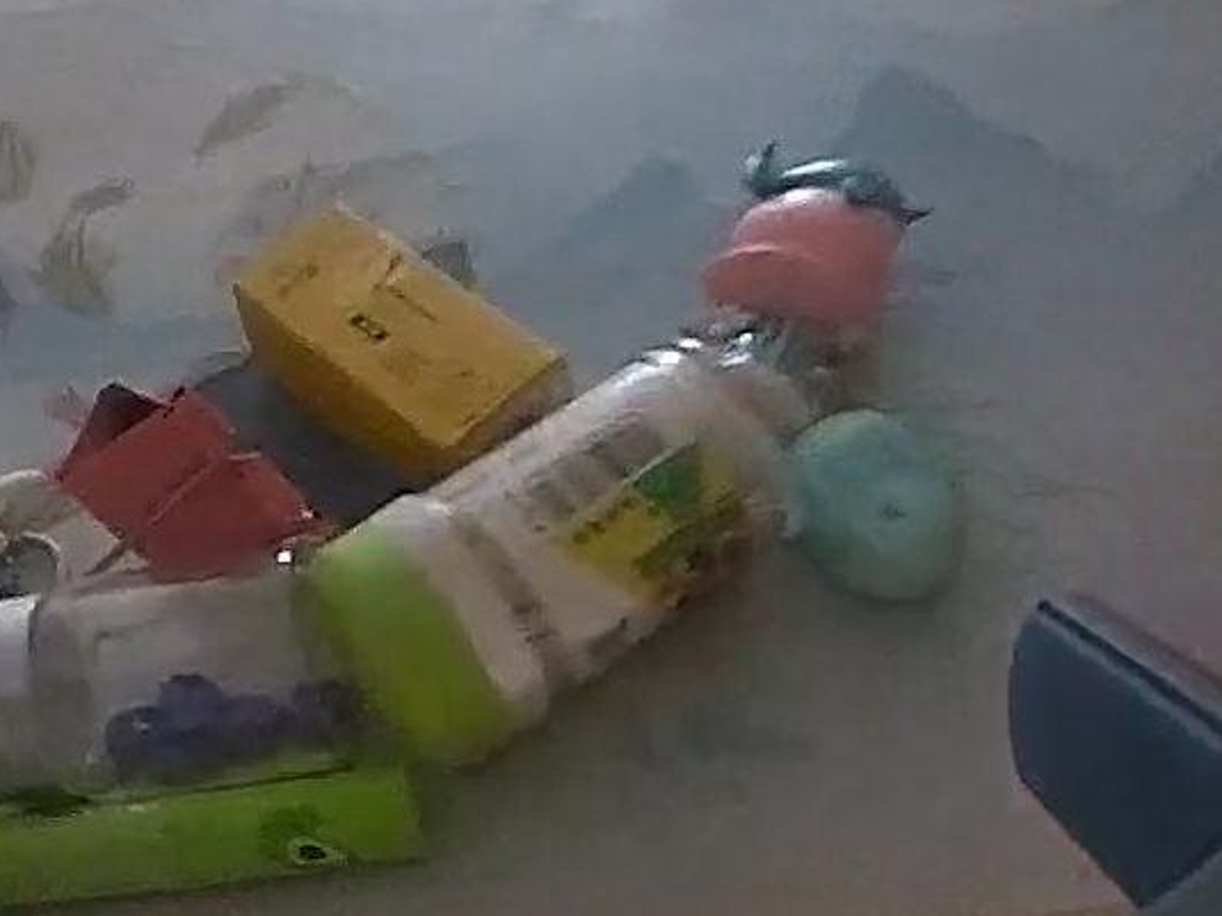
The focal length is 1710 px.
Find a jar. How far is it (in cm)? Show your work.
Position in the image: (501, 588)
Edges: (514, 436), (644, 640)
Apparent span = sqrt((644 - 514)^2 + (640 - 436)^2) = 242 px
Actual span: about 4.0 cm
Distance from the camera = focal length * actual span / apparent span = 1710 * 4.0 / 242 = 28.3 cm
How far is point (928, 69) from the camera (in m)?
0.398
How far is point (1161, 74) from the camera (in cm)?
38.4
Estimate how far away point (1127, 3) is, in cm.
40.6
